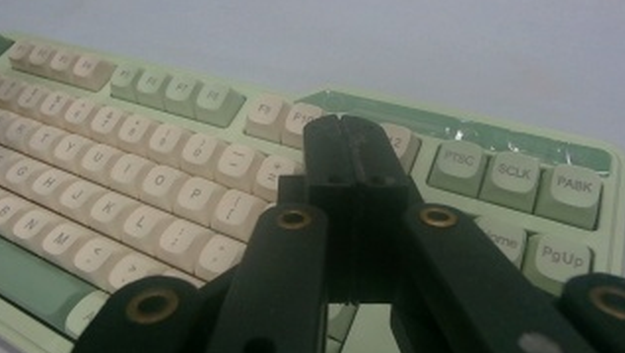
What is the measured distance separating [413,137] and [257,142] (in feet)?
0.22

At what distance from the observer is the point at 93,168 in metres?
0.19

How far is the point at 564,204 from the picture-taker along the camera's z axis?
14.2cm

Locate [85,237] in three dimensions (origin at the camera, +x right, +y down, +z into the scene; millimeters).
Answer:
(-91, 24, 171)

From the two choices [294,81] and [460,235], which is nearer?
[460,235]

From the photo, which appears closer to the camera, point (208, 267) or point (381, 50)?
point (208, 267)

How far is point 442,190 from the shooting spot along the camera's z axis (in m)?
0.16

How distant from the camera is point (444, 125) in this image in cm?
17.5

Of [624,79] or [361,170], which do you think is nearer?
[361,170]

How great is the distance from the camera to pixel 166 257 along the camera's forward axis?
6.40 inches

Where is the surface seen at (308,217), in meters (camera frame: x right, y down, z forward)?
(-0.001, 0.007, 0.075)

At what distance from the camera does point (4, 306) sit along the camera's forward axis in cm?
16.6

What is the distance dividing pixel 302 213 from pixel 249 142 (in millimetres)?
118

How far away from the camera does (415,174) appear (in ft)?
0.54

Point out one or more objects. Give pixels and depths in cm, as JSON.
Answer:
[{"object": "keyboard", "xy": [87, 164], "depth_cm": 19.3}]

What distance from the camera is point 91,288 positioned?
161 millimetres

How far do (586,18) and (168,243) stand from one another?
0.858 ft

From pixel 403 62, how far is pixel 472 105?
5.1 centimetres
